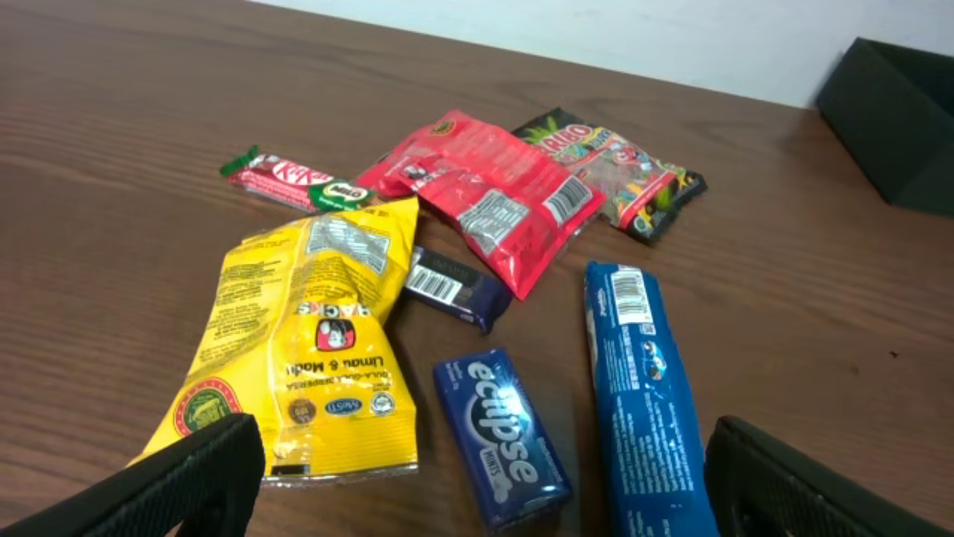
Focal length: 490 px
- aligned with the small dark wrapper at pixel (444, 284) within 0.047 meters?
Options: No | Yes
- No
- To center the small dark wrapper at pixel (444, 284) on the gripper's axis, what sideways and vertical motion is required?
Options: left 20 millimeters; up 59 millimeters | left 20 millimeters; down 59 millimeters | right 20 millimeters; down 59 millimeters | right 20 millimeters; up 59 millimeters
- left 20 millimeters; down 59 millimeters
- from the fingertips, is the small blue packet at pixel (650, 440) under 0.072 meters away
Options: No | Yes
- No
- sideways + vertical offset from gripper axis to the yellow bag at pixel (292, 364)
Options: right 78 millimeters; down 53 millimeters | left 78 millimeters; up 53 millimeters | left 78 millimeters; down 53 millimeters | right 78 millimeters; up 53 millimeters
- left 78 millimeters; down 53 millimeters
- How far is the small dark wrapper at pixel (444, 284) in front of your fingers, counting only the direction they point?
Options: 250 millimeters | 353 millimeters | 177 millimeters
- 177 millimeters
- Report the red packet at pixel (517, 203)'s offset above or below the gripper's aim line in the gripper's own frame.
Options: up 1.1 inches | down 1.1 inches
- down 1.1 inches
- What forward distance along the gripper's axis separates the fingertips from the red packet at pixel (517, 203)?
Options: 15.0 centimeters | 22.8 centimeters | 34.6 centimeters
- 22.8 centimeters
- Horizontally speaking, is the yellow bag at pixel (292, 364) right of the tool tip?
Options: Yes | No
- No
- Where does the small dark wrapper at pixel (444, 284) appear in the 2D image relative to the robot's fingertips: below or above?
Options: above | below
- above
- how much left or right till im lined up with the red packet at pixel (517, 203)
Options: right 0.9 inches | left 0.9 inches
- right 0.9 inches
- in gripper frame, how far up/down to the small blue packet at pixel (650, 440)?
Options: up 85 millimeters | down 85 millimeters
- down 85 millimeters
